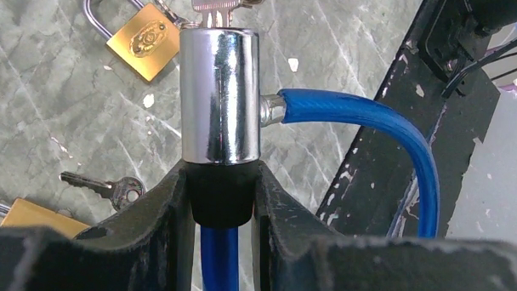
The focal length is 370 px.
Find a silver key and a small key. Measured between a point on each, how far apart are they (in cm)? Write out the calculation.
Silver key: at (214, 2), depth ≈ 11.1 cm
Small key: at (124, 191), depth ≈ 19.8 cm
Difference across the image ≈ 9.2 cm
Depth difference = 19.8 − 11.1 = 8.7 cm
Straight-line distance = √(difference across the image² + depth difference²) = √(9.2² + 8.7²) = 12.7 cm
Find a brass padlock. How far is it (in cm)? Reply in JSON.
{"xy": [144, 42], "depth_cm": 20.2}
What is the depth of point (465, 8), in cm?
34.3
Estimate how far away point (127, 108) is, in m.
0.205
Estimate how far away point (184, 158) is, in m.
0.114
